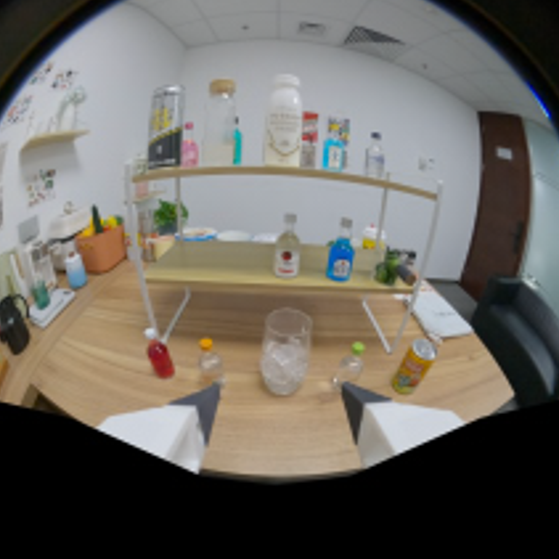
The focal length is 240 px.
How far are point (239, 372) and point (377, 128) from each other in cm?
230.3

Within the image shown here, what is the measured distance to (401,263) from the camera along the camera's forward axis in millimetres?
336

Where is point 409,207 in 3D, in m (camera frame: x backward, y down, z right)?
(-2.060, -0.742, 1.356)

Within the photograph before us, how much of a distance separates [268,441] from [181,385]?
0.571 feet

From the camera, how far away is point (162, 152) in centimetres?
26.2

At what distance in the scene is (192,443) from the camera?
7.6 centimetres

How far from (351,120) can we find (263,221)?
4.254 ft

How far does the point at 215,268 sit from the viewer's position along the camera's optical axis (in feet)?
1.264

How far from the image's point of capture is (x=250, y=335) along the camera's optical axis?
47.6cm

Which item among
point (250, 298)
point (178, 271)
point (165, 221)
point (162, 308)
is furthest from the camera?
point (165, 221)

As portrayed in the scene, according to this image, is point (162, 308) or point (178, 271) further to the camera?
point (162, 308)

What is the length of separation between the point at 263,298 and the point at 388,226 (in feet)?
6.610

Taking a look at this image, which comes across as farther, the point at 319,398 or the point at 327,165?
the point at 327,165

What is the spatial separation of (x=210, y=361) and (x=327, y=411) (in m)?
0.197

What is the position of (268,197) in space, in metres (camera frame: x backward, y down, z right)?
(-2.010, -0.746, -0.094)

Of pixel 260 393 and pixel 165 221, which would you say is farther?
pixel 165 221

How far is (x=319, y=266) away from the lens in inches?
16.57

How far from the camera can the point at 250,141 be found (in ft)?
5.817

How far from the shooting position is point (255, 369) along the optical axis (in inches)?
15.44

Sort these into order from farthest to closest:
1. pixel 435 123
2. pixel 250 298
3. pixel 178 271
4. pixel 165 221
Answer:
1. pixel 435 123
2. pixel 165 221
3. pixel 250 298
4. pixel 178 271

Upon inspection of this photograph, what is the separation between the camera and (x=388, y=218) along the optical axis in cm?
211.3

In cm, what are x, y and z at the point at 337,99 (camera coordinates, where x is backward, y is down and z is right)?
(-158.1, -165.0, 54.4)

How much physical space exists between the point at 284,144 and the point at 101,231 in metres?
0.710
